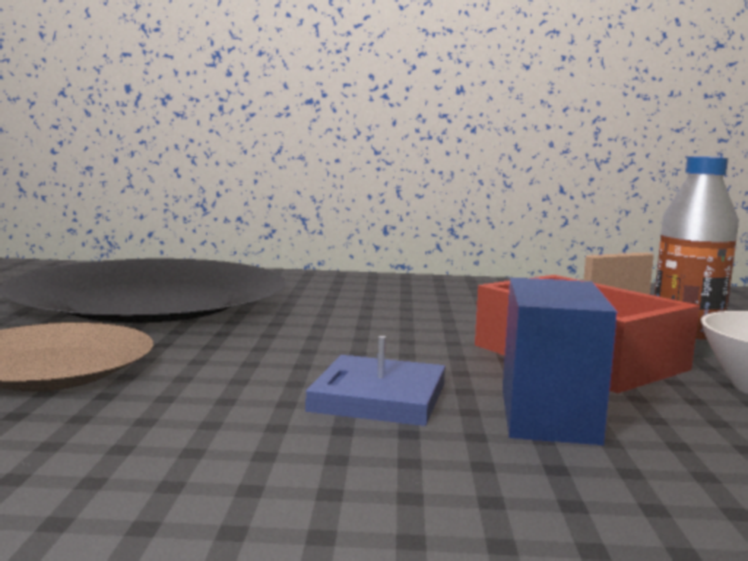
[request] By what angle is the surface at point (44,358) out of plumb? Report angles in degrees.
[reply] 90°
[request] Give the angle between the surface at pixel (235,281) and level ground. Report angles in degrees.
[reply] 18°
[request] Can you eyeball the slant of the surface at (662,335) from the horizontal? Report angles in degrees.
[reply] 90°
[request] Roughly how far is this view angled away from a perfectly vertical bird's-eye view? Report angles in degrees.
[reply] 79°
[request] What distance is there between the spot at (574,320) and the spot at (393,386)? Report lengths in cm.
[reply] 11.9 cm
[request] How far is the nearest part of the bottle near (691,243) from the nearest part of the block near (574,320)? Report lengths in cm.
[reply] 14.2 cm
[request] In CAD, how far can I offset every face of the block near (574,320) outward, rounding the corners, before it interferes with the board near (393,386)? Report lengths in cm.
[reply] 3.9 cm
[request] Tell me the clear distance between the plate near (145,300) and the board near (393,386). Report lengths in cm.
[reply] 14.0 cm
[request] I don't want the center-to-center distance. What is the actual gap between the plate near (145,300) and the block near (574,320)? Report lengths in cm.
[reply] 23.8 cm
